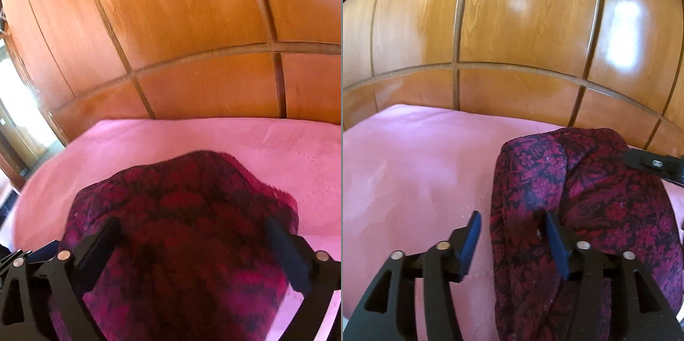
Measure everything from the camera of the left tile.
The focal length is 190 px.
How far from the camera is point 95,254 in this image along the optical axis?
0.082m

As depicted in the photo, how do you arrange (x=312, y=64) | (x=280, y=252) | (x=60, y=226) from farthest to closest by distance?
(x=60, y=226) > (x=312, y=64) > (x=280, y=252)

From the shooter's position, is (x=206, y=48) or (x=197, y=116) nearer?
(x=206, y=48)

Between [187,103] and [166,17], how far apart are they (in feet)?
0.641

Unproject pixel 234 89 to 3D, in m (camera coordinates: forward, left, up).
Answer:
(0.304, -0.115, 0.150)

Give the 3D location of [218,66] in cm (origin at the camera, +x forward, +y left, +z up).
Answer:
(28.6, -8.2, 18.7)

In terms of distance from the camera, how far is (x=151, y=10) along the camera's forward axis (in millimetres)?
254

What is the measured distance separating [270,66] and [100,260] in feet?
1.094

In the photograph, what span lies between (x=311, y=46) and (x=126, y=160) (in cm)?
37.0

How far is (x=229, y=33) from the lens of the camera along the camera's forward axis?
232 mm

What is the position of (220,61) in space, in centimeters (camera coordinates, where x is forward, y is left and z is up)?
(27.7, -8.2, 19.3)

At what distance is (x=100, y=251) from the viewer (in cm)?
8.7

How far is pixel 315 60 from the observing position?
0.605ft

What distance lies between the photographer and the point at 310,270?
0.170ft

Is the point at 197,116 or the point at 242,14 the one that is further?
the point at 197,116

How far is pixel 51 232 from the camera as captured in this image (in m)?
0.273

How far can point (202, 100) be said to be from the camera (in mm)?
362

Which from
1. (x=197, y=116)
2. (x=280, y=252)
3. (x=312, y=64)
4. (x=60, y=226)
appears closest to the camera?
(x=280, y=252)

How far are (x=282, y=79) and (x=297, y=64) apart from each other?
4.1 centimetres

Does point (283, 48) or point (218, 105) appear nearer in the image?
point (283, 48)

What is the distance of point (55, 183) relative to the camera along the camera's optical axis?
37.8 centimetres

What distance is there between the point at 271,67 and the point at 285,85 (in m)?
0.040

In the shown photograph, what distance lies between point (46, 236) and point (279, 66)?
50.1cm
